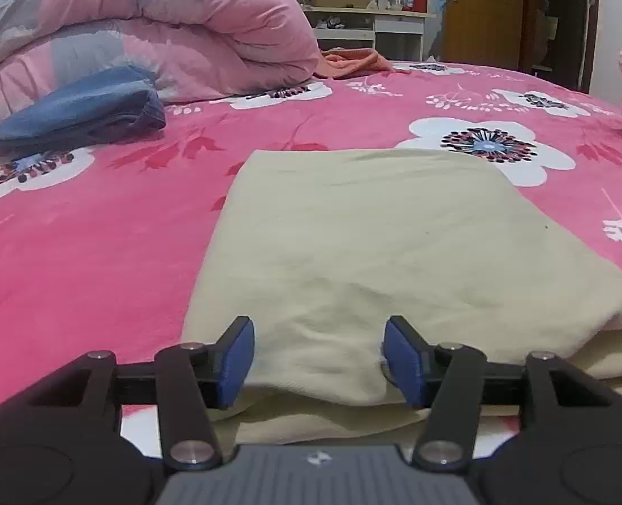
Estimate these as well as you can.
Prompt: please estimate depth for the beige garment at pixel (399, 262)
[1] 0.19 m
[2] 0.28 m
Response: 1

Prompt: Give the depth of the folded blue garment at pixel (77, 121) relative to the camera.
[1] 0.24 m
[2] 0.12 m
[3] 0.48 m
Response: 3

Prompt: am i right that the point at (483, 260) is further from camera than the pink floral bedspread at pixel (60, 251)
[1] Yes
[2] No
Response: 2

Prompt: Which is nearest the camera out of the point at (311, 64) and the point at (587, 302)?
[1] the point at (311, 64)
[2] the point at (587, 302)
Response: 2

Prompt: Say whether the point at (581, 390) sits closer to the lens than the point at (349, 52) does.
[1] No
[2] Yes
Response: 2

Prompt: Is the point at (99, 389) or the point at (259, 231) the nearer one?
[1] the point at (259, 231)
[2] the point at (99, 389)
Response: 2

